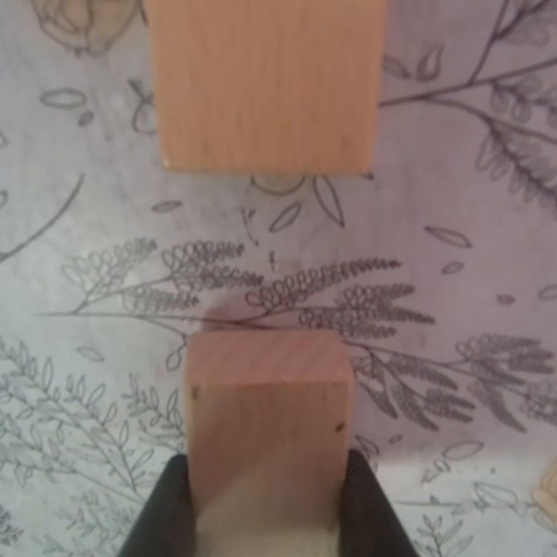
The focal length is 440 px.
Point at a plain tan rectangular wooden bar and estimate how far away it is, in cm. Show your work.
Pixel: (268, 408)
Endpoints: (189, 481), (343, 481)
Size in the image = 343 - 189 = 154 px
Physical size ≈ 2.9 cm
Depth = focal length * physical size / size in the image = 440 * 2.9 / 154 = 8.3 cm
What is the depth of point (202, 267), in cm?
8.5
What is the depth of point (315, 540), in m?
0.087
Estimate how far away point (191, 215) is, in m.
0.081
